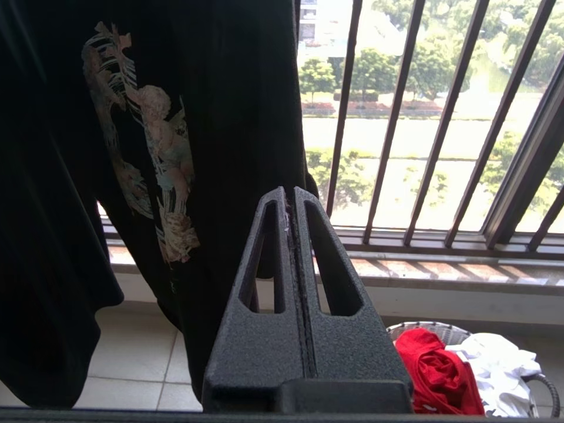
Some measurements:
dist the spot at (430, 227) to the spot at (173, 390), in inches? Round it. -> It comes to 37 in.
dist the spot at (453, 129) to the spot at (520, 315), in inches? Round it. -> It comes to 26 in.
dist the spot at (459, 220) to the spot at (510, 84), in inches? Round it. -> It comes to 15 in.
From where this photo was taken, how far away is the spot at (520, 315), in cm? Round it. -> Depth: 125 cm.
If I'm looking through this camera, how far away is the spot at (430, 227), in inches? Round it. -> 49 in, roughly.
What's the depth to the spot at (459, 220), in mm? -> Roughly 1158 mm from the viewpoint.
